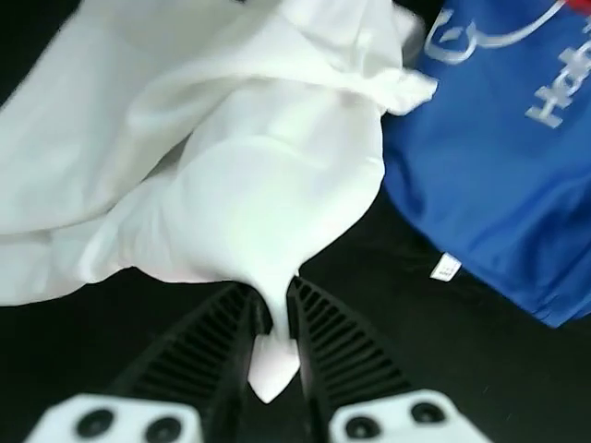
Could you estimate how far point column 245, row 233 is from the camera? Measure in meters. 0.143 meters.
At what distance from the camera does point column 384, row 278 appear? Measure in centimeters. 29.6 centimeters.
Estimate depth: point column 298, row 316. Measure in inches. 4.5 inches.
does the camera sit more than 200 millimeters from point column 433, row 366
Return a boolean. True
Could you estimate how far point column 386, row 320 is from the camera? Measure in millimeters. 299 millimeters.
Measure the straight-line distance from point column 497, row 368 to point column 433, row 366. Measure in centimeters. 4.9 centimeters.
